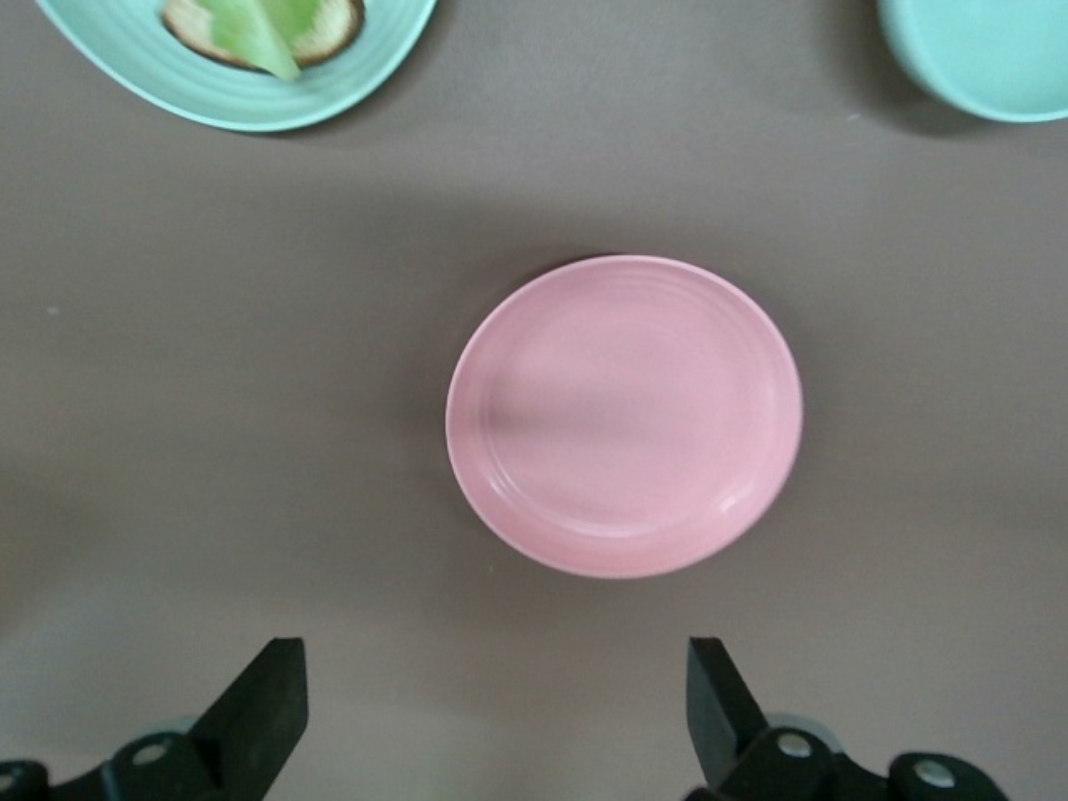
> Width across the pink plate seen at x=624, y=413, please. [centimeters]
About 19.7 cm.
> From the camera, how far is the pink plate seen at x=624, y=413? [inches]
About 15.0 in.
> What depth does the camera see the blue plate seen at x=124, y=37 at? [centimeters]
About 30.1 cm.
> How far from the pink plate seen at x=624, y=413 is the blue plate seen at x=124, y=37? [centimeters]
About 31.3 cm.
